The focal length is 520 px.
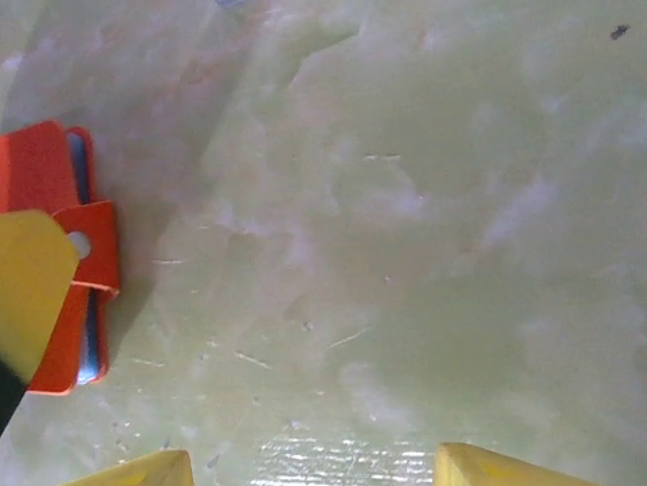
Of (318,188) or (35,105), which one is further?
(35,105)

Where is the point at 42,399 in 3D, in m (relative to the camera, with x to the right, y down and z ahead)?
(-0.121, 0.067, 0.216)

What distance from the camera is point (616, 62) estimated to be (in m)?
0.127

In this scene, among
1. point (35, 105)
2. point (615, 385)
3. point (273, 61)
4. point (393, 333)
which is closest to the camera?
point (615, 385)

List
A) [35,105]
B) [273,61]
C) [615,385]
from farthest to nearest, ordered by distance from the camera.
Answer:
1. [35,105]
2. [273,61]
3. [615,385]

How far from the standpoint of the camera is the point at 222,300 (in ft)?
0.574

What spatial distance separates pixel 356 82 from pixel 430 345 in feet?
0.258

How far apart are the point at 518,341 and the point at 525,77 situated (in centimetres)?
6.7

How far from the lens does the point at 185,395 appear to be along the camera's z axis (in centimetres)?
18.1

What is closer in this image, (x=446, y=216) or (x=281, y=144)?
(x=446, y=216)

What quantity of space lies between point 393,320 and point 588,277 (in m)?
0.051

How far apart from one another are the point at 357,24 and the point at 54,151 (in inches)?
4.70

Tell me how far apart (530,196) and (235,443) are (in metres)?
0.120

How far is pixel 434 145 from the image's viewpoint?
0.477 feet

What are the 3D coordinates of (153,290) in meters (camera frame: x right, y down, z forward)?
(-0.062, 0.018, 0.189)

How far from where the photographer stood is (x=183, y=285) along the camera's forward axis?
182mm

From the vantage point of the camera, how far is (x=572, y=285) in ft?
0.424

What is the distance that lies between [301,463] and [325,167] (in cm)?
9.2

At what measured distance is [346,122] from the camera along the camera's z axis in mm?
157

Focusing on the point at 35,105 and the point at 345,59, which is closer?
the point at 345,59

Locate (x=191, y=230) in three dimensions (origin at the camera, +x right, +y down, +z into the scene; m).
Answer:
(-0.046, -0.004, 0.182)

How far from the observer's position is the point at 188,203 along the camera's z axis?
0.182m

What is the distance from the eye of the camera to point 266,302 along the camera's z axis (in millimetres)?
167
